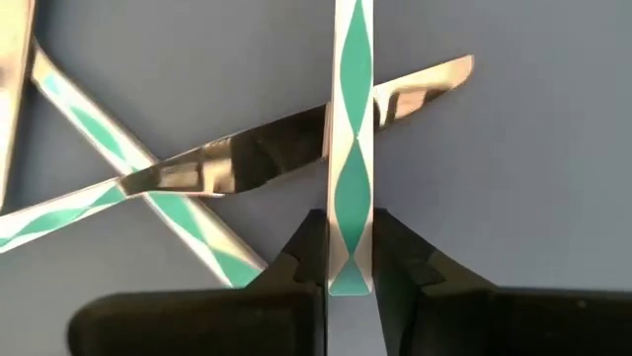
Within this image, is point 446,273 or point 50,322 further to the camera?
point 50,322

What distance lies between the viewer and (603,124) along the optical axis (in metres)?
0.106

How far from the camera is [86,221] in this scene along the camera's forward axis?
0.114 metres

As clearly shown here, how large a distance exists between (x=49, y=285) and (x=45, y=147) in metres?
0.054

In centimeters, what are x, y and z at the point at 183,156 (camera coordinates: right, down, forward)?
(-4.1, -0.7, 10.0)

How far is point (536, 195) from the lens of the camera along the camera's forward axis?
113 mm

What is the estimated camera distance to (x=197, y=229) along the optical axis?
0.108 metres

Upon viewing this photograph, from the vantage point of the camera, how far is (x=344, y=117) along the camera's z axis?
9.0 cm

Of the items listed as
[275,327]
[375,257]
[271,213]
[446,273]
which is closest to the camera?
[275,327]

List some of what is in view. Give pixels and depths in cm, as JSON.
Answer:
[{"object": "silver knife blade", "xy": [256, 159], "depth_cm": 10.0}]

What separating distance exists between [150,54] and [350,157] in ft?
0.227

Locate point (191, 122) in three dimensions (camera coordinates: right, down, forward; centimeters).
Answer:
(-4.1, -1.8, 10.4)

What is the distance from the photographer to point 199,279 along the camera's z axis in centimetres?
12.1

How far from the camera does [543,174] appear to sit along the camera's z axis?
0.364 feet

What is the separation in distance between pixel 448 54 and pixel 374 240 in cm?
6.2

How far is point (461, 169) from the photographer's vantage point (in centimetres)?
11.0

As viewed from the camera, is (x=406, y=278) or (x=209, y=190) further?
(x=209, y=190)

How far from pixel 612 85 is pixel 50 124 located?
0.598 ft
